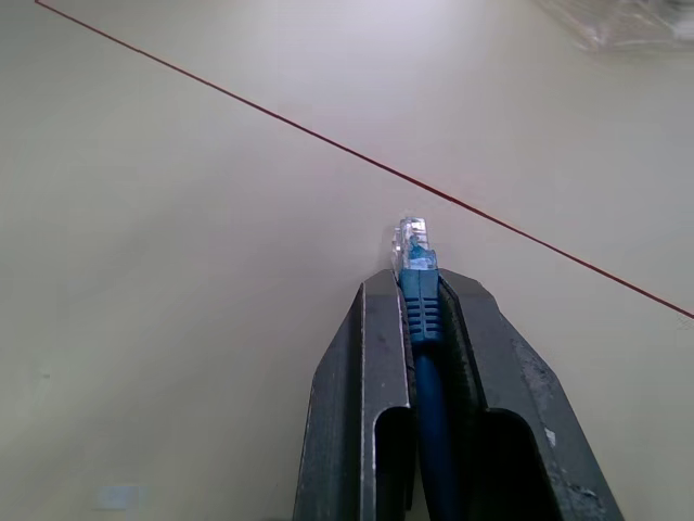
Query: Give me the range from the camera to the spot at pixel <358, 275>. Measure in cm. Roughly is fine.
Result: Approx. 11 cm
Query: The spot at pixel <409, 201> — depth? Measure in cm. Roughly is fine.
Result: Approx. 13 cm
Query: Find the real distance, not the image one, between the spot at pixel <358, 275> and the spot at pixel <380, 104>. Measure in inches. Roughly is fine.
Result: Approx. 3 in
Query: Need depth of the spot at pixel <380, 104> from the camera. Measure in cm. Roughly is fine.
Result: Approx. 15 cm
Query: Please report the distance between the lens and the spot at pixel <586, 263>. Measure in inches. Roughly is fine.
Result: Approx. 5 in
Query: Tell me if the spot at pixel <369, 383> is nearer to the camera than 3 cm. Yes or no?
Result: No
